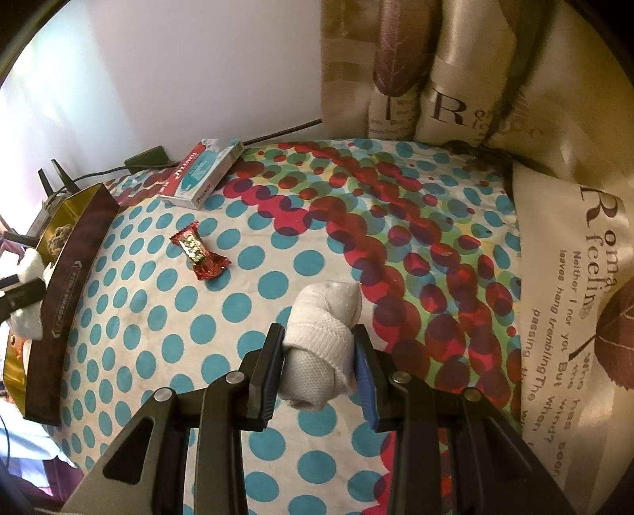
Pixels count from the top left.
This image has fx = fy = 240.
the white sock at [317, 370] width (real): 1.2 in
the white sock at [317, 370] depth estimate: 3.7 in
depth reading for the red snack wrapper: 7.2 in
